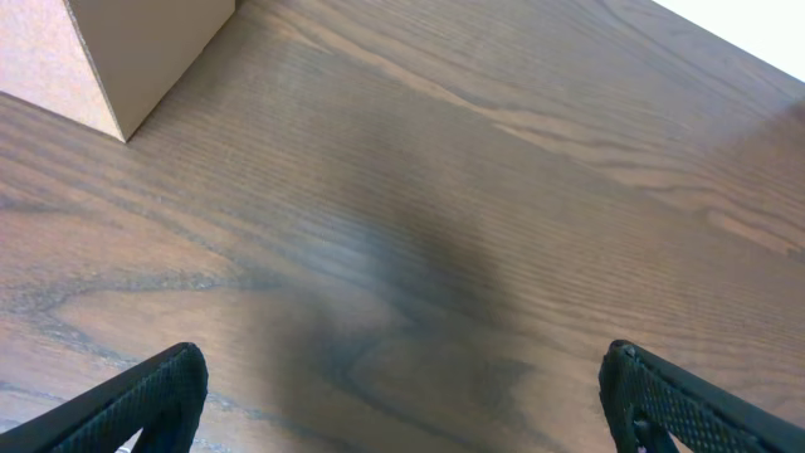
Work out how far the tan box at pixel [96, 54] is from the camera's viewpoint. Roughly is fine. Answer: approximately 0.18 m
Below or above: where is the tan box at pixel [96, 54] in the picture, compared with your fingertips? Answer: above
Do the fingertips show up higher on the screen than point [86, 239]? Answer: no
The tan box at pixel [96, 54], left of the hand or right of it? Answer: left
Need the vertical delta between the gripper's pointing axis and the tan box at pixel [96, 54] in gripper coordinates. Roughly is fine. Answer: up: 0.07 m
